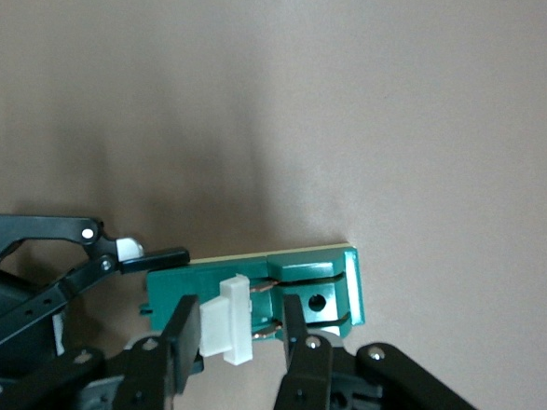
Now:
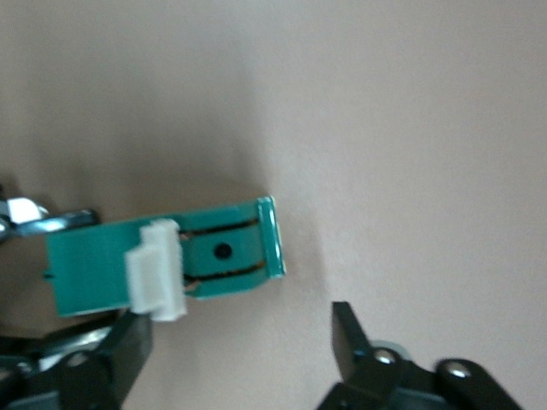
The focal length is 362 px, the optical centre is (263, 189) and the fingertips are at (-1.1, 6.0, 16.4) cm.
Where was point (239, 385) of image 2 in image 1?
out of view
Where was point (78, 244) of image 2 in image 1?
[176, 283]
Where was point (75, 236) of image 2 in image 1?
[173, 275]
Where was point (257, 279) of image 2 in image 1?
[346, 331]
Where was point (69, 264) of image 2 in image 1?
[166, 301]
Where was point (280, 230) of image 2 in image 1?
[362, 279]
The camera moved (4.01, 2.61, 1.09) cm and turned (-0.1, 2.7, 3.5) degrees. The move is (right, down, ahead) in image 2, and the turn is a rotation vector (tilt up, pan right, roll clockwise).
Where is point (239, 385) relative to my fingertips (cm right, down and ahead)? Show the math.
Same point in image 1: out of view, so can't triangulate
Depth by eye ≈ 21.3 cm
Right of the camera = (x - centre x) * depth / focal length = (239 - 263) * 21.3 / 362 = -1.4 cm
Down from the camera = (y - centre y) * depth / focal length = (385 - 189) * 21.3 / 362 = 11.5 cm
Offset = (right, down, depth) - fingertips = (-1.4, 11.5, 21.3) - (-1.1, 6.0, 16.4) = (-0.3, 5.5, 4.9) cm
Between the fingers? no
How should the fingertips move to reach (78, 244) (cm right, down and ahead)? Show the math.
Same point in image 1: (176, 283)
Lens distortion: small
With the camera's turn undone = (176, 283) rotated by (0.1, -2.7, -3.5) degrees = (164, 289)
Shift in x = 164 - 78 = 86 px
Pixels from centre = 164 - 263 = -99 px
Depth = (focal length * move right - pixels from centre * move ahead) / shift = (362 * 4.01 - (-99) * 1.09) / 86 = (1451.62 - (-107.91)) / 86 = 1559.53 / 86 = 18.1 cm
Right of the camera = (x - centre x) * depth / focal length = (78 - 263) * 18.1 / 362 = -9.3 cm
Down from the camera = (y - centre y) * depth / focal length = (244 - 189) * 18.1 / 362 = 2.8 cm
Offset = (right, down, depth) - fingertips = (-9.3, 2.8, 18.1) - (-1.1, 6.0, 16.4) = (-8.2, -3.2, 1.7) cm
Between the fingers? no
